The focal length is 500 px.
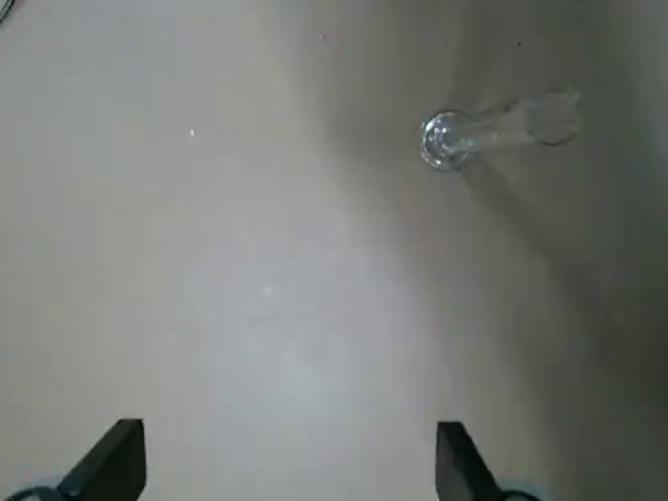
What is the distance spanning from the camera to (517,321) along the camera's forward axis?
54.3cm

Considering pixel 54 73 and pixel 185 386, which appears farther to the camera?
pixel 185 386

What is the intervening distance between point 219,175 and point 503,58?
0.308 m

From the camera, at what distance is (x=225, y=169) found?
512 mm

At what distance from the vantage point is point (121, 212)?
0.518m

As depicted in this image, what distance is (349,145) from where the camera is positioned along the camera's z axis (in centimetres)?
51.0

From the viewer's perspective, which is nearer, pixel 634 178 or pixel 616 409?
pixel 634 178

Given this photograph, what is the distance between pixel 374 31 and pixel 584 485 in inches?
22.01

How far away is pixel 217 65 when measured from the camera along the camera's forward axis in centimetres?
49.5

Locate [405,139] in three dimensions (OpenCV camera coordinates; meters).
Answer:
(0.072, -0.112, 0.509)

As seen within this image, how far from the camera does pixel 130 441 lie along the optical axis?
128 millimetres

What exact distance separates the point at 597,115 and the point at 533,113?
268mm

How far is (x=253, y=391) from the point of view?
554 millimetres

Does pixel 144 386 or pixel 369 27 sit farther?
pixel 144 386

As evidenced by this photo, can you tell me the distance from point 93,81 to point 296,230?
25.4cm

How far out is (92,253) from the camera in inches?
20.67

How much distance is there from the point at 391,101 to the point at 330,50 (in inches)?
3.08

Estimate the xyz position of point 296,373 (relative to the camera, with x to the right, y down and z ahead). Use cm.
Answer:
(-4.2, 13.8, 55.0)

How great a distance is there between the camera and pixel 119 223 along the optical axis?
52.0cm

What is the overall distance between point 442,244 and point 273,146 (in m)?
0.203

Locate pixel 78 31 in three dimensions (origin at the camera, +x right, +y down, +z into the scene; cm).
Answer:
(-25.3, -21.7, 48.7)

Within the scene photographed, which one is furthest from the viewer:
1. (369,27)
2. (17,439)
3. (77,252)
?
(17,439)

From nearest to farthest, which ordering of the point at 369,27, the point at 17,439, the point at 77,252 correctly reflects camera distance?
the point at 369,27
the point at 77,252
the point at 17,439
